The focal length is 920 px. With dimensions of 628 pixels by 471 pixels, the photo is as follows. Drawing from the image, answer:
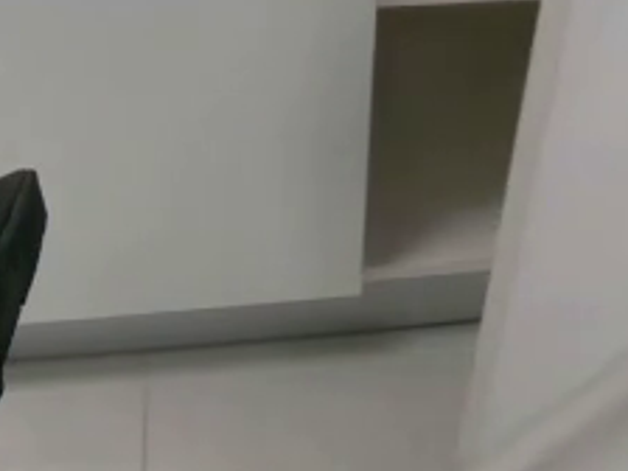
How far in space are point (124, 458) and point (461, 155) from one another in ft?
1.527

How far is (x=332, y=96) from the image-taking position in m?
0.727

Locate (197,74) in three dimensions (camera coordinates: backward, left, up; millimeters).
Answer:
(-693, 87, 120)

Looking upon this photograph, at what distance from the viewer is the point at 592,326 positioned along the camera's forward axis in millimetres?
772

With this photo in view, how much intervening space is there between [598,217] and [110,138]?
1.212 feet

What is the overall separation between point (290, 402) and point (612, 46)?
0.497 m

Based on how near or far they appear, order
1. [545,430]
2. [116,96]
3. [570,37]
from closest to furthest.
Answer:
[570,37], [116,96], [545,430]

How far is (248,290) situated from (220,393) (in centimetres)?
12.9

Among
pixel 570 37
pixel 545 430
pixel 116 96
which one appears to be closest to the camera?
pixel 570 37

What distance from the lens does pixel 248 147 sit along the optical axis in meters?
0.745

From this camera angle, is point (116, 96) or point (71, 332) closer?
point (116, 96)

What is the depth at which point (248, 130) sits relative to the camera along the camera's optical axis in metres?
0.733

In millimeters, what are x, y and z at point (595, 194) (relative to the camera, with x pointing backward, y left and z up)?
(-632, -195, 28)

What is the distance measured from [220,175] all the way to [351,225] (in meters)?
0.131

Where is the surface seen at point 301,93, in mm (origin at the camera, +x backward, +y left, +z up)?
(-720, 10, 110)

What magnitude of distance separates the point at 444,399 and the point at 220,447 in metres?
0.224

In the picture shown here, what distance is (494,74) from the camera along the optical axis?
42.62 inches

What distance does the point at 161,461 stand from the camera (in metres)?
0.854

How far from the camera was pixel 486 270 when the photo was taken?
0.888 metres

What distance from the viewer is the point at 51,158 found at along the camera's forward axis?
2.347 feet

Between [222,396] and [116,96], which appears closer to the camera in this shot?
[116,96]

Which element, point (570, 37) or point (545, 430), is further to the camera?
point (545, 430)

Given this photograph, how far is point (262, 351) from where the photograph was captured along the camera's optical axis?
37.07 inches
